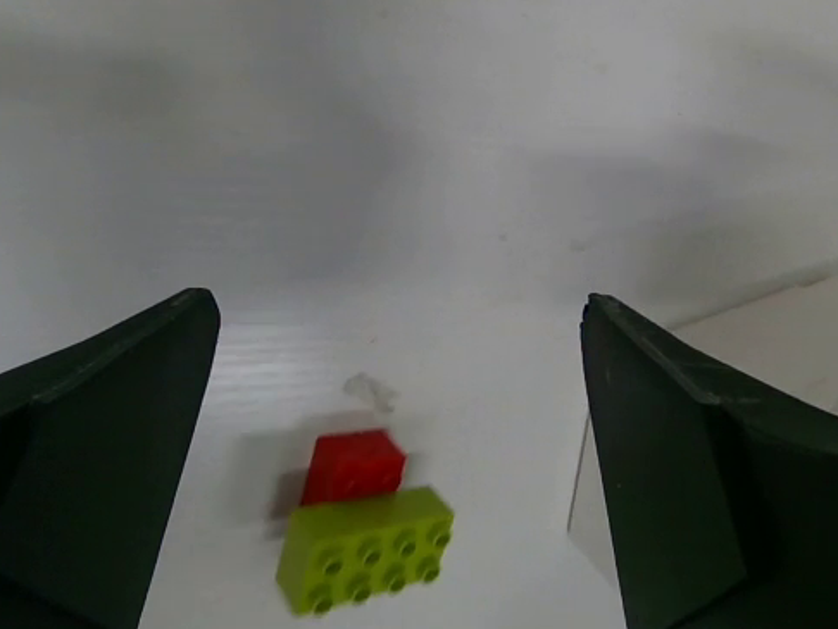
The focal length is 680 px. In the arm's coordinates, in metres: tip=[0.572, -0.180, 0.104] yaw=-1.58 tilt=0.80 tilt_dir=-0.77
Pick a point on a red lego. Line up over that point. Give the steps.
Red lego: pixel (356, 466)
Where the gripper would land: (244, 210)
Offset right in the image ~ 0.029 m
Offset up in the image ~ -0.102 m
Image right, in the arm's axes = (cos(yaw), sin(yaw)) = (cos(-1.58), sin(-1.58)) = (-0.009, -1.000)
Image up, in the arm's axes = (-sin(yaw), cos(yaw)) = (1.000, -0.009)
Move = offset right * image right + offset up * image up = 0.029 * (-0.009, -1.000) + (-0.102) * (1.000, -0.009) = (-0.102, -0.028) m
Goal = tip + move = (0.572, -0.180) + (-0.102, -0.028) = (0.470, -0.208) m
Length of the move = sqrt((-0.102)**2 + (-0.028)**2) = 0.106 m
Already lined up (within 0.02 m)? 0.106 >= 0.02, so no
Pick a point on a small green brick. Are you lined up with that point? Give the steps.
Small green brick: pixel (352, 552)
Where the gripper would land: (244, 210)
Offset right in the image ~ 0.017 m
Offset up in the image ~ -0.121 m
Image right, in the arm's axes = (cos(yaw), sin(yaw)) = (cos(-1.58), sin(-1.58)) = (-0.009, -1.000)
Image up, in the arm's axes = (-sin(yaw), cos(yaw)) = (1.000, -0.009)
Move = offset right * image right + offset up * image up = 0.017 * (-0.009, -1.000) + (-0.121) * (1.000, -0.009) = (-0.121, -0.016) m
Goal = tip + move = (0.572, -0.180) + (-0.121, -0.016) = (0.451, -0.196) m
Length of the move = sqrt((-0.121)**2 + (-0.016)**2) = 0.122 m
Lined up (within 0.02 m)? 0.122 >= 0.02, so no
